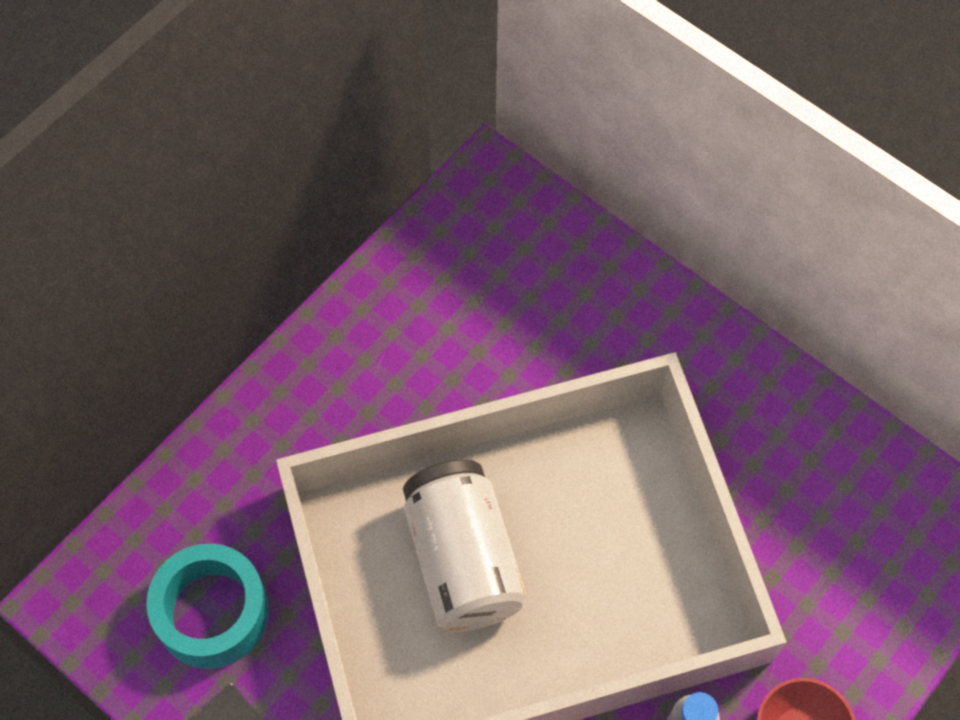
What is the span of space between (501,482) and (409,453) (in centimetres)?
9.6

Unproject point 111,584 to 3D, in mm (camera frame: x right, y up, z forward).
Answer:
(-355, -216, 1483)

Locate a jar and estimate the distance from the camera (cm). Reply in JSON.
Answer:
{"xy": [462, 546], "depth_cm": 140.6}

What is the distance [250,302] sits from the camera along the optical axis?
5.731 feet

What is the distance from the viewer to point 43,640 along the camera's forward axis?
146.0 centimetres

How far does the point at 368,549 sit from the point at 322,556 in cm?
4.5

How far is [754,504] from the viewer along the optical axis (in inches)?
59.76

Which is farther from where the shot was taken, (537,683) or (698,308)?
(698,308)

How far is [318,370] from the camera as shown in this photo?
1579 mm

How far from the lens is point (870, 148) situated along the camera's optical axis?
4.421ft

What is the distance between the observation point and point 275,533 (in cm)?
150.5

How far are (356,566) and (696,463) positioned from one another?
0.344 m

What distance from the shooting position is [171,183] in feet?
4.750

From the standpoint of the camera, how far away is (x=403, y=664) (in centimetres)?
144.7

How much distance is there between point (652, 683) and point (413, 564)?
0.262 metres

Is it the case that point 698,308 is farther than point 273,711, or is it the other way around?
point 698,308

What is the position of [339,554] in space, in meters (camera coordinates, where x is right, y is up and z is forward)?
(-0.136, -0.189, 1.493)
